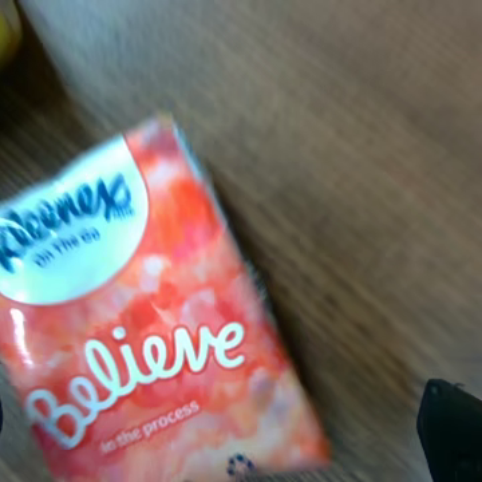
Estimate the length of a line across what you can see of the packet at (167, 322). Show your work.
True span ~ 4.9 cm
Edge pixels: (17, 389), (255, 284)
Span in pixels = sqrt((255 - 17)**2 + (389 - 284)**2) = 260 px
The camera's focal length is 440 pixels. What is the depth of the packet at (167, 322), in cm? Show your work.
Depth = focal length * true span / span in pixels = 440 * 4.9 / 260 = 8.3 cm
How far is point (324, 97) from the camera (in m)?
0.110
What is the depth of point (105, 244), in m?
0.080
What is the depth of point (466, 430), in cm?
7.7
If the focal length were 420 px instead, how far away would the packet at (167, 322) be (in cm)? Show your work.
Depth = focal length * true span / span in pixels = 420 * 4.9 / 260 = 7.9 cm
